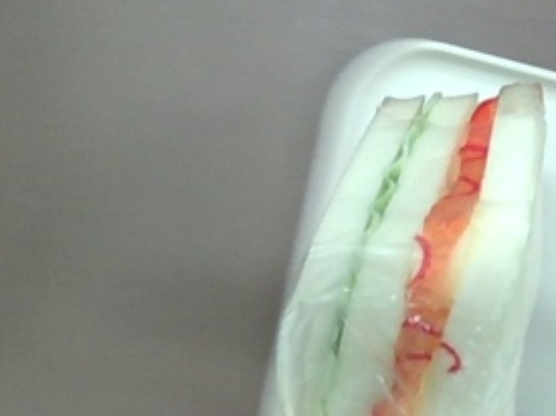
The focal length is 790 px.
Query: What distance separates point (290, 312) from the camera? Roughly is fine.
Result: roughly 15 cm
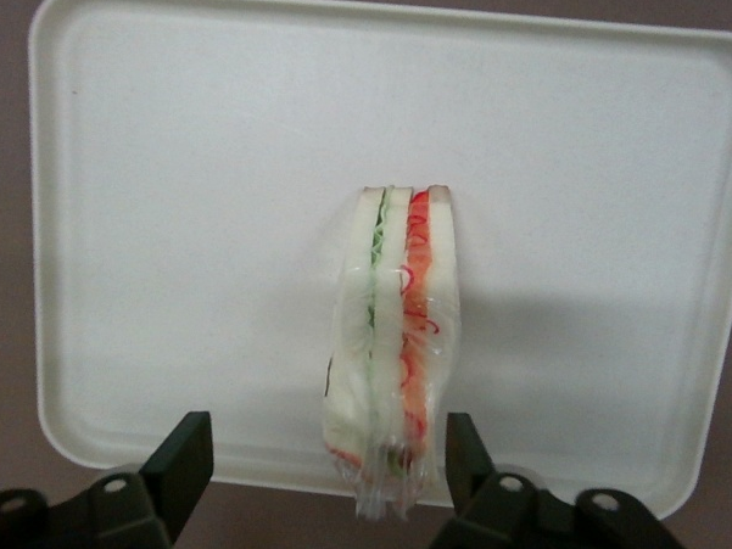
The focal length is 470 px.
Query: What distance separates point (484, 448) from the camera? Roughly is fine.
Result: roughly 13 cm
